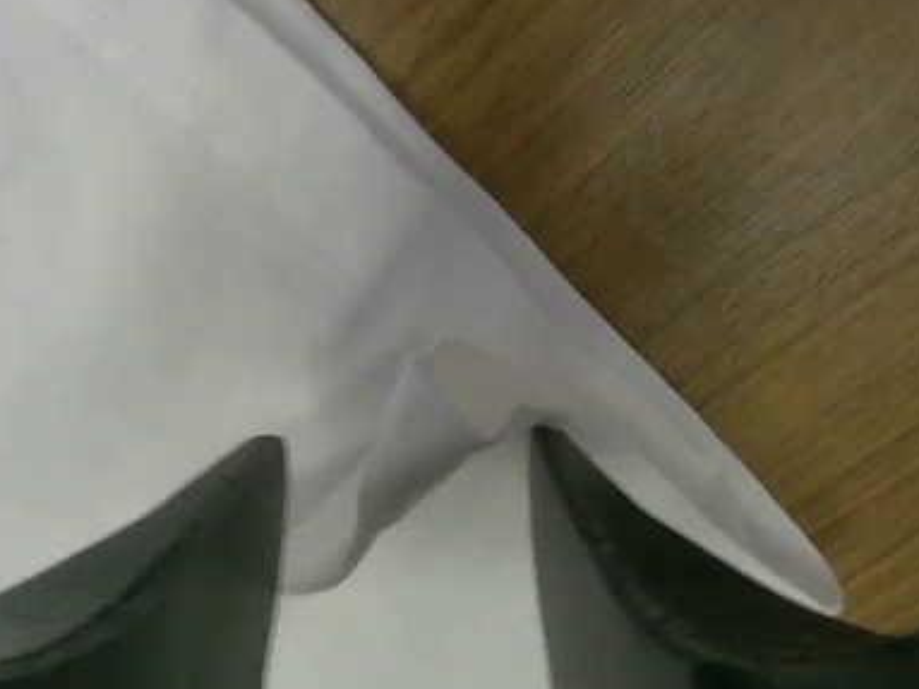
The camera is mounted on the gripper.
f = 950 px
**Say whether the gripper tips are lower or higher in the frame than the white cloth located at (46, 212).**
Lower.

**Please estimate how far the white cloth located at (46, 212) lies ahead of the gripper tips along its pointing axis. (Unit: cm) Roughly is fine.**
Roughly 3 centimetres.

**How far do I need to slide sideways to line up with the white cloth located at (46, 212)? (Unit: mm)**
59 millimetres left.

